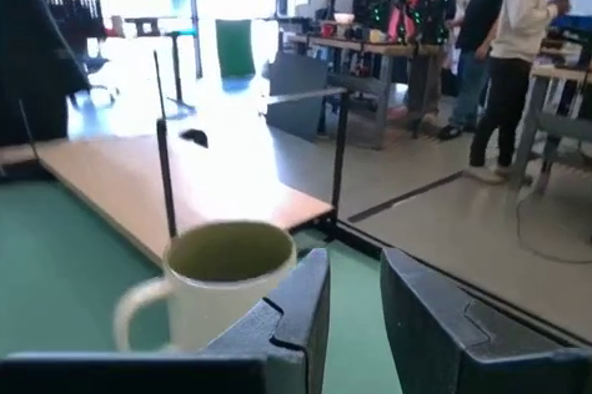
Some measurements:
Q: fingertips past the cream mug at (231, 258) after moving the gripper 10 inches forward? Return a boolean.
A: True
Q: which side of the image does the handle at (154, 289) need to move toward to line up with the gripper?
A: Right
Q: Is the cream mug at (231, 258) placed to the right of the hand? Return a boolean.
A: False
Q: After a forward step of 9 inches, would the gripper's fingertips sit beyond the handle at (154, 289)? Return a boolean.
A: True
